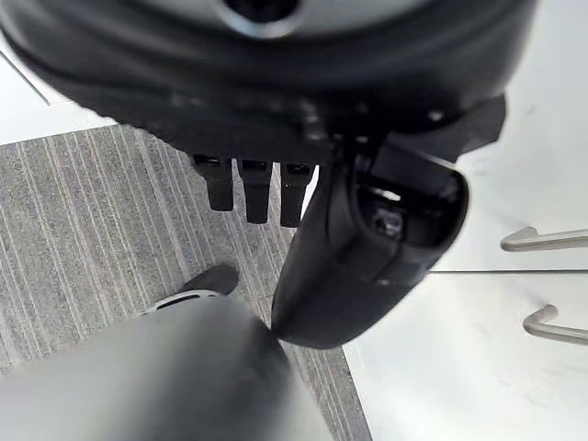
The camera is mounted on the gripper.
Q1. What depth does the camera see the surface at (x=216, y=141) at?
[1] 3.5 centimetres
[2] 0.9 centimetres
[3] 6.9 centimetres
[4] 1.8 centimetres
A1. 3

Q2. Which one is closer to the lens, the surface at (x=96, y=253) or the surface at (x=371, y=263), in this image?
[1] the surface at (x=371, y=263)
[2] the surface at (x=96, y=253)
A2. 1

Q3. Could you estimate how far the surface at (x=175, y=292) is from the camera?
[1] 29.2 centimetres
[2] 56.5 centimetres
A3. 2

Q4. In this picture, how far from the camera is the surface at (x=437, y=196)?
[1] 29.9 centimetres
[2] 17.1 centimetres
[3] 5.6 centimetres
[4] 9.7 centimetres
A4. 3

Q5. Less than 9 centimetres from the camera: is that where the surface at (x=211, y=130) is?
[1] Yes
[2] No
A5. 1

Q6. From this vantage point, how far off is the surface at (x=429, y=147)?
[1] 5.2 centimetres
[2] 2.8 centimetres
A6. 1

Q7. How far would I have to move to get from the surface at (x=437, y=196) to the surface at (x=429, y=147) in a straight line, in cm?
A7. 1.0 centimetres

